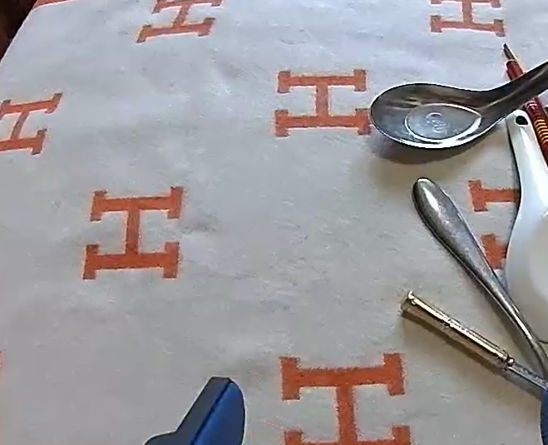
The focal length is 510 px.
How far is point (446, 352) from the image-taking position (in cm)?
18.1

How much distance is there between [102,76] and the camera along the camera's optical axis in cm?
27.9

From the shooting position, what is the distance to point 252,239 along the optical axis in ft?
0.705

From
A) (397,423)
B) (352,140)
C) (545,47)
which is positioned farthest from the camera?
(545,47)

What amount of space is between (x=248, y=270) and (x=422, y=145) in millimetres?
94

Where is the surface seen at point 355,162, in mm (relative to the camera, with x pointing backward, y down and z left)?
(-229, -27, -36)

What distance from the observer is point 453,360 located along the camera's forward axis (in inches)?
7.05

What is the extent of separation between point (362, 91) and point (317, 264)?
0.097 meters

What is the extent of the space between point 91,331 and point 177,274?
1.76 inches

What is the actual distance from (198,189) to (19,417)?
0.422 ft

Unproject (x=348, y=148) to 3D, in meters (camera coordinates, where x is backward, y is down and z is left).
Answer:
(-0.233, -0.034, -0.034)

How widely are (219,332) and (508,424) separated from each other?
11.6 centimetres

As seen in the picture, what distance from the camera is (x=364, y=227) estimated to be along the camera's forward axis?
21.2 centimetres

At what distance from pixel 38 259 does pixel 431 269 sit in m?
0.177

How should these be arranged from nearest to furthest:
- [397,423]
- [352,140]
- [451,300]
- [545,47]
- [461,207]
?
[397,423] < [451,300] < [461,207] < [352,140] < [545,47]

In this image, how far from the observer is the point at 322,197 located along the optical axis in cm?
22.1

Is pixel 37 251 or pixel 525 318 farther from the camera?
pixel 37 251

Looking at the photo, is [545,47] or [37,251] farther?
[545,47]

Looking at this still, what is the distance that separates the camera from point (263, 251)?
0.211 metres

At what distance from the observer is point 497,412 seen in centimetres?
16.7

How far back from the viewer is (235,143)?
24.1cm

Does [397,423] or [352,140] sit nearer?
[397,423]

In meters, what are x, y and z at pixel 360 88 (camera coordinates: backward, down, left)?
(-0.251, -0.068, -0.042)
